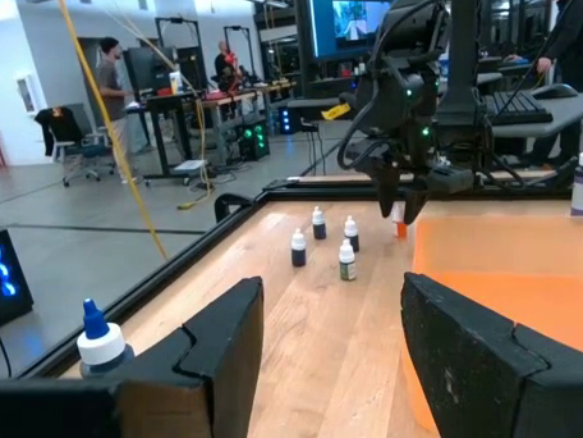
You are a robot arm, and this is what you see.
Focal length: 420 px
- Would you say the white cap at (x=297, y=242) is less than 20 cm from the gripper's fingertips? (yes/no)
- No
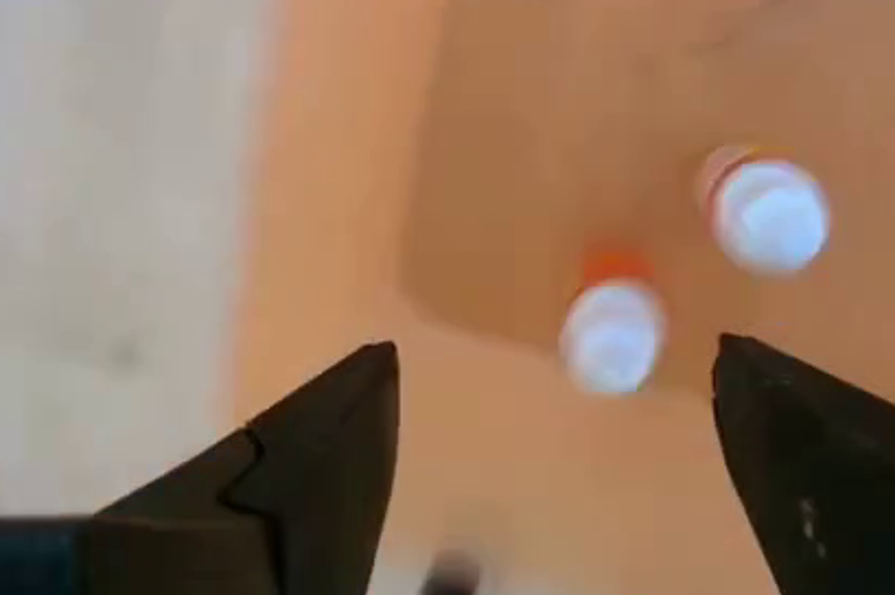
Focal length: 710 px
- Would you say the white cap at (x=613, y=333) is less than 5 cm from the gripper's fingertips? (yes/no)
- Yes
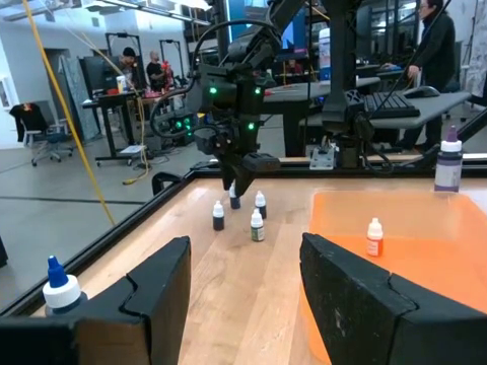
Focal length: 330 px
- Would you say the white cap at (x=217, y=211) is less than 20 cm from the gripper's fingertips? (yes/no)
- No
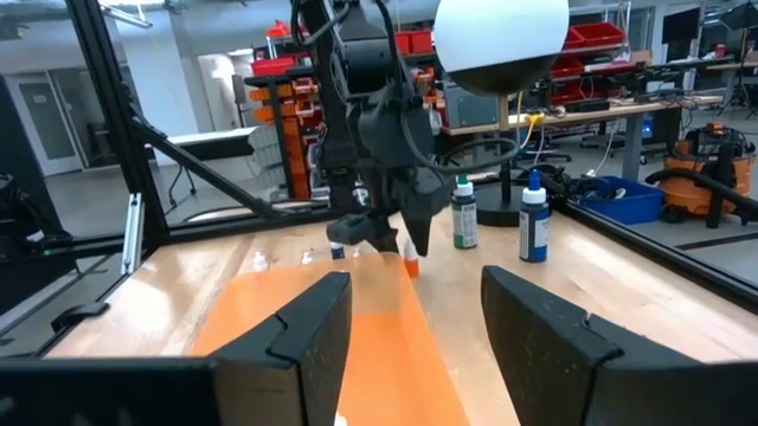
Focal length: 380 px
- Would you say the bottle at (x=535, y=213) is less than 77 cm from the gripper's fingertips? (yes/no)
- Yes
